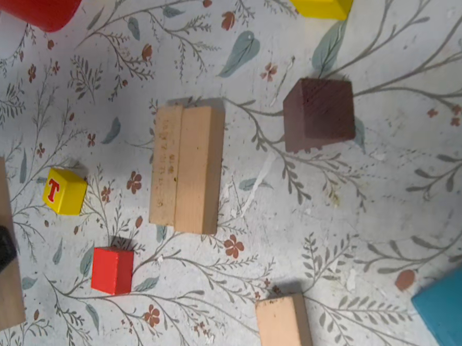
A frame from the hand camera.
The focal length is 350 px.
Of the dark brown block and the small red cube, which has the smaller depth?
dark brown block
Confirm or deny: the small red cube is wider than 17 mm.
yes
